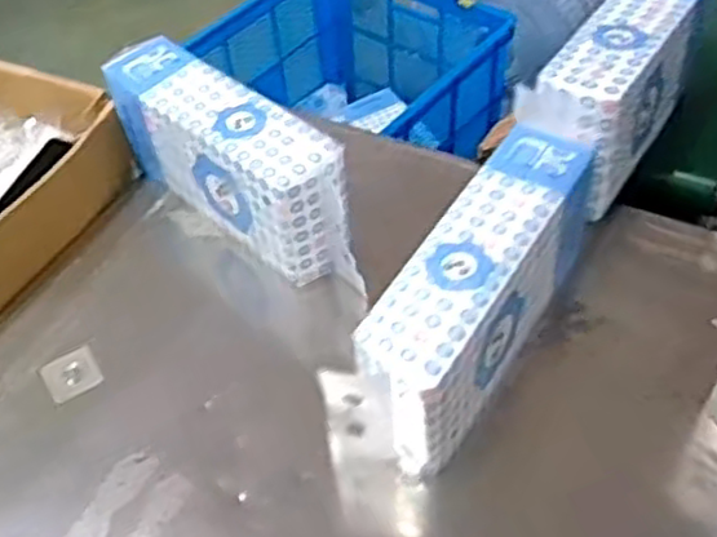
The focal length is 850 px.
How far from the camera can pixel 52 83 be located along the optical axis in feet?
3.865

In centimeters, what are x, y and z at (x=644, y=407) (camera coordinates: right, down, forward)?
(31.9, 15.5, 96.9)

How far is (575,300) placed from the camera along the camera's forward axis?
989mm

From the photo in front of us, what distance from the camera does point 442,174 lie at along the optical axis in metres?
1.099

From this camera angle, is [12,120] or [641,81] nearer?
[641,81]

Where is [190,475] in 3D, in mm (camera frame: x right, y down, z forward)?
(-167, 207, 841)

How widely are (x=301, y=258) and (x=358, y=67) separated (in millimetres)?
1772

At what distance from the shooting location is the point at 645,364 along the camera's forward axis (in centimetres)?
96.8

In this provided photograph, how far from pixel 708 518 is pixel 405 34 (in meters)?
1.810

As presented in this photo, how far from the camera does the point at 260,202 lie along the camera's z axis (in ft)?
3.062

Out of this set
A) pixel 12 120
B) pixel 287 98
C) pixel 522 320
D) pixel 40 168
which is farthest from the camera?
pixel 287 98

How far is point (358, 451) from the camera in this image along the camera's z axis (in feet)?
2.822

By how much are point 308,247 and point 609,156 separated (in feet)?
1.125

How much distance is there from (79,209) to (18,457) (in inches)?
13.66

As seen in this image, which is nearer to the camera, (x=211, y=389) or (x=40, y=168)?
(x=211, y=389)

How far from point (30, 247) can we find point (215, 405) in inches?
12.76

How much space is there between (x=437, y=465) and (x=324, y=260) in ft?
0.912

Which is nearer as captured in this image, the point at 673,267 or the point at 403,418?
the point at 403,418

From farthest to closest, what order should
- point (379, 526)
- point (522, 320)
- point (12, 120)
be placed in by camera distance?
1. point (12, 120)
2. point (379, 526)
3. point (522, 320)

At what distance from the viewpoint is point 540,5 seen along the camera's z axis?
2.418 metres

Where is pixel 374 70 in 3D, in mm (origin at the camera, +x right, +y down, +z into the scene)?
(47, -614, 2638)

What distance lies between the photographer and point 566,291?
0.987 meters

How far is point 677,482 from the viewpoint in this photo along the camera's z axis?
3.159 ft
